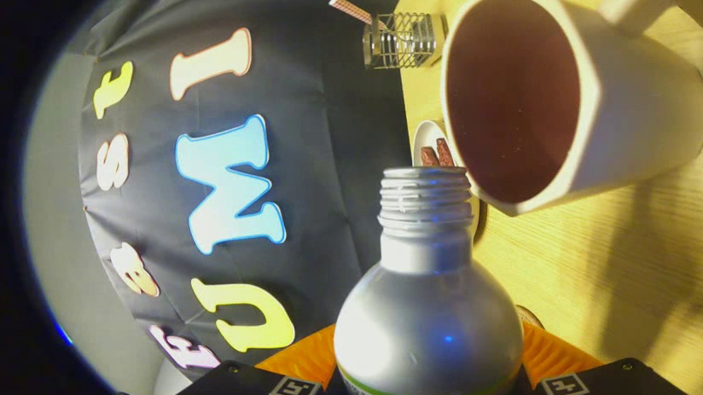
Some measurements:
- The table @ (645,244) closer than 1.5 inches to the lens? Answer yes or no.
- No.
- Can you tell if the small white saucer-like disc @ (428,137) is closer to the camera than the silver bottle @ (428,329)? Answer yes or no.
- No.
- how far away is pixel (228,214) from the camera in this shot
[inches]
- In camera coordinates, pixel (228,214) has a depth of 27.8 inches.
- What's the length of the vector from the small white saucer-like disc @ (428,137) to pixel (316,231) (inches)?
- The straight-line distance between the small white saucer-like disc @ (428,137) and pixel (316,231) is 15.6 inches.
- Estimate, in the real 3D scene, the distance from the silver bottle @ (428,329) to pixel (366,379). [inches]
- The vector from the silver bottle @ (428,329) to pixel (366,379) has a length of 1.2 inches.
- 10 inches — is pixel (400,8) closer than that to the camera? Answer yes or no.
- No.
